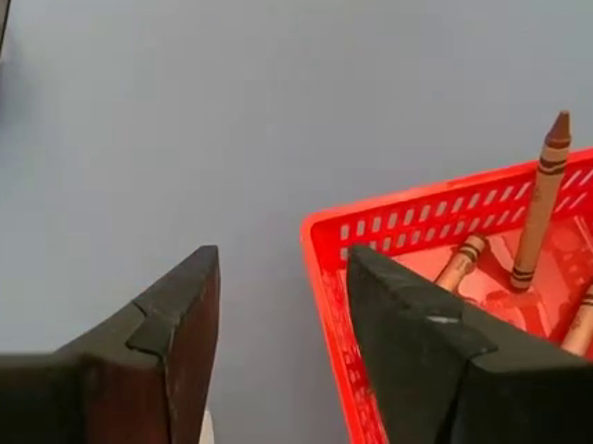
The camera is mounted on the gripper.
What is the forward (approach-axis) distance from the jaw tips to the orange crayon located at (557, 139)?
6.0 cm
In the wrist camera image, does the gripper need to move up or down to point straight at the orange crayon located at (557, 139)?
up
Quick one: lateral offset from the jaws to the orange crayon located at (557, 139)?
right 10.3 cm
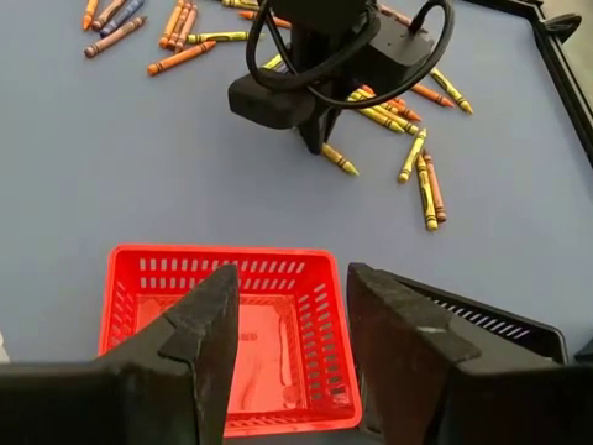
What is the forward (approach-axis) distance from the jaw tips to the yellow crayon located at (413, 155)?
32.7 cm
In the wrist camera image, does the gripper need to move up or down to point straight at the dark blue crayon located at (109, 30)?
up
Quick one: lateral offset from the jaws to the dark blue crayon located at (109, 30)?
left 16.6 cm
